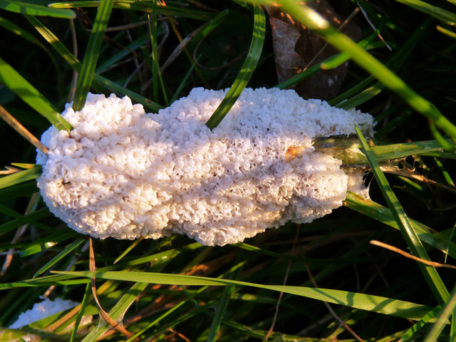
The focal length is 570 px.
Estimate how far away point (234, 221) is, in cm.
12.6
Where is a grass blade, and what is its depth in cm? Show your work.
Position in the image: (295, 291)
Opposite edges: (58, 273), (429, 308)
Apparent size = sqrt((429 - 58)**2 + (308 - 273)**2) = 373 px
Actual size ~ 8.2 cm
Distance from the camera = focal length * actual size / apparent size = 570 * 8.2 / 373 = 12.5 cm
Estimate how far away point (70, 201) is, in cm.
11.8
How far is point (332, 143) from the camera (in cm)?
12.4
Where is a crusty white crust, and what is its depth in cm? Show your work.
Position in the image: (193, 165)
Opposite edges: (39, 179), (370, 128)
Apparent size = sqrt((370 - 39)**2 + (179 - 128)**2) = 335 px
Actual size ~ 7.1 cm
Distance from the camera = focal length * actual size / apparent size = 570 * 7.1 / 335 = 12.1 cm
